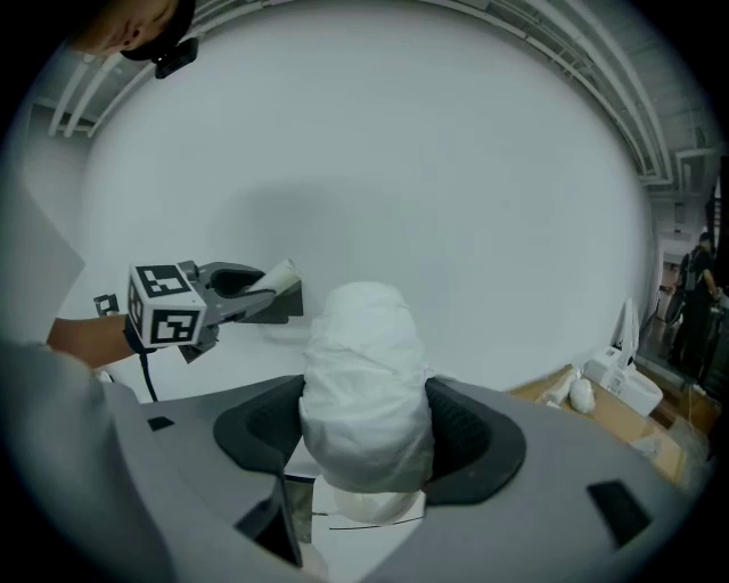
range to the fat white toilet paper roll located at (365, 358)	7.5 cm.
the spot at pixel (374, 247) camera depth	41.3 cm.
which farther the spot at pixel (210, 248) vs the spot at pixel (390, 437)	The spot at pixel (210, 248).
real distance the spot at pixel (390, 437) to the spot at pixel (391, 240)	40.2 cm.
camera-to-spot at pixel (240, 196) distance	36.3 cm.
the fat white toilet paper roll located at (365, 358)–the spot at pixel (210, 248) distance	55.9 cm.
